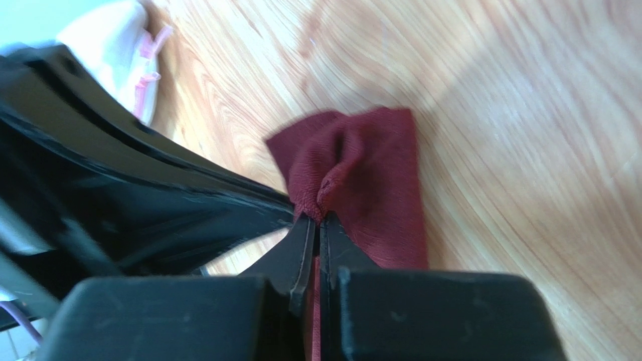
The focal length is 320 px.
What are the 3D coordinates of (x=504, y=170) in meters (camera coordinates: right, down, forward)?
(0.077, -0.004, 0.132)

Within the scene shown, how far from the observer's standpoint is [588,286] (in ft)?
0.383

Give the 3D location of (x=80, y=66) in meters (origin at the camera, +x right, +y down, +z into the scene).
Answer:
(-0.093, -0.044, 0.126)

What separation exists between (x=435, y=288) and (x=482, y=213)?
0.123 m

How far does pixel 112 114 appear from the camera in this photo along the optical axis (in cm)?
12.8

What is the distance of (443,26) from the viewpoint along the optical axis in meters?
0.141

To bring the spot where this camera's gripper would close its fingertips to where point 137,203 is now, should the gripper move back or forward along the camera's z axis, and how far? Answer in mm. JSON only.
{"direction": "back", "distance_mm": 19}

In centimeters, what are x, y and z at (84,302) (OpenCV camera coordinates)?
(-2.4, 1.3, 3.3)

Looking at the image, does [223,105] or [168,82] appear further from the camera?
[168,82]

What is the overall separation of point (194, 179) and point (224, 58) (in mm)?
175

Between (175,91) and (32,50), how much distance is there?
0.264 m

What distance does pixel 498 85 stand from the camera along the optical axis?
0.422ft

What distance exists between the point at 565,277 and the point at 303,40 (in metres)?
0.182

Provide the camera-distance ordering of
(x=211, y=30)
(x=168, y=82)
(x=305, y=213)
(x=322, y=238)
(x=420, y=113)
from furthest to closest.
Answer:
(x=168, y=82) > (x=211, y=30) > (x=420, y=113) > (x=305, y=213) > (x=322, y=238)

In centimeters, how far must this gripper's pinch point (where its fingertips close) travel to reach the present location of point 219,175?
4.8

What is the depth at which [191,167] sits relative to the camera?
0.464 feet

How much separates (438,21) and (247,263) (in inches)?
9.70

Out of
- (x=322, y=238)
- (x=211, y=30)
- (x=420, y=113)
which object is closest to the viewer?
(x=322, y=238)

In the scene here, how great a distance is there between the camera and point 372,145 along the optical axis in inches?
6.30

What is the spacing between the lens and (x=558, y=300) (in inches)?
4.88

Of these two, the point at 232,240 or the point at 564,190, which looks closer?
the point at 564,190

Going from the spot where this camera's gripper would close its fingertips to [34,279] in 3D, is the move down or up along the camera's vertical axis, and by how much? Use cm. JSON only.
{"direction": "down", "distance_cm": 1.8}

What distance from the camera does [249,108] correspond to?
10.22 inches

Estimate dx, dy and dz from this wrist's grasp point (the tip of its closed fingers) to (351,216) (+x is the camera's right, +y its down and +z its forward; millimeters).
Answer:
(18, 2, 15)

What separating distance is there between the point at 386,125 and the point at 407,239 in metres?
0.057

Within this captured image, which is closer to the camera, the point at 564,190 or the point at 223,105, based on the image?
the point at 564,190

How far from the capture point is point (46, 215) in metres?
0.107
